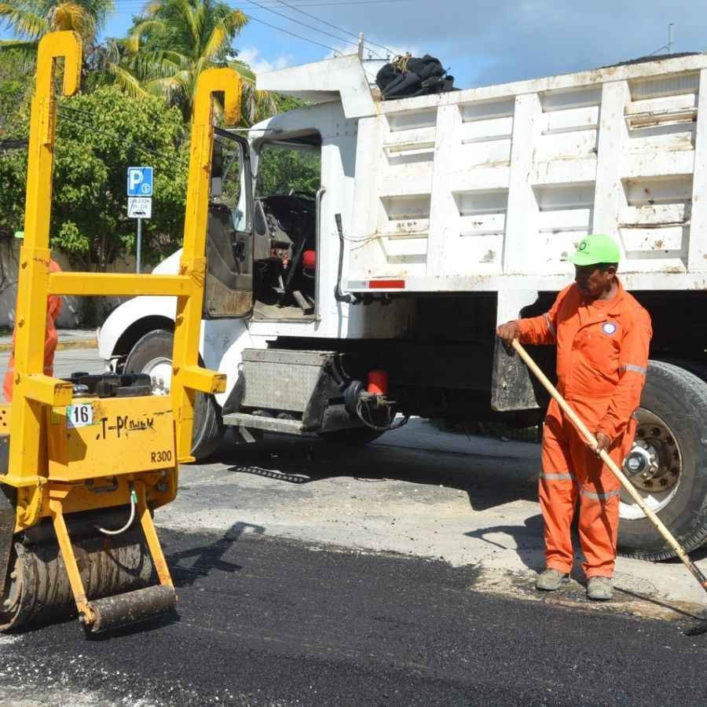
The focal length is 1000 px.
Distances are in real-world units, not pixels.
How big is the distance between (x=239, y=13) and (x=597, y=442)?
27992mm

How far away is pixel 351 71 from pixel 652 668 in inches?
181

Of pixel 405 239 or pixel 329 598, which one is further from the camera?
pixel 405 239

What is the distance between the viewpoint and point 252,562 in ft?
17.9

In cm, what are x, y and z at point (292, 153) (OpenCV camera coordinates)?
(-50, -164, 822)

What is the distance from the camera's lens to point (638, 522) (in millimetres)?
5672

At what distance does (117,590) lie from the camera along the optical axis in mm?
4309

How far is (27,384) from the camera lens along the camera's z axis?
153 inches

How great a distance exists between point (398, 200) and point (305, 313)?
1370 millimetres

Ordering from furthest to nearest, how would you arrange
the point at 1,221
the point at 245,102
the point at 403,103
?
the point at 245,102 → the point at 1,221 → the point at 403,103

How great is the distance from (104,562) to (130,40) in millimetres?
27895

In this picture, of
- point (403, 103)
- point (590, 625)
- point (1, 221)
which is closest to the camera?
point (590, 625)

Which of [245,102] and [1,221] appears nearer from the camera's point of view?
[1,221]

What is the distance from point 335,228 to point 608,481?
317 cm

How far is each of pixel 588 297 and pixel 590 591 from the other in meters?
1.46

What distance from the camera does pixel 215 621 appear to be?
4.45 meters

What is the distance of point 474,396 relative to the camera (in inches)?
300

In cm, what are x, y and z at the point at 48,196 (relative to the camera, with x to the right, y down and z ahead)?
(-118, -61, 388)

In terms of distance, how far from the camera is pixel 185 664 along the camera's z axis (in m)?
3.96

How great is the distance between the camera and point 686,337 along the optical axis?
6.27m

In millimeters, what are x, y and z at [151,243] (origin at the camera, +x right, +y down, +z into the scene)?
(-5048, -2754, 24969)

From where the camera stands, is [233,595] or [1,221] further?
[1,221]

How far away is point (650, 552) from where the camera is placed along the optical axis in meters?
5.61
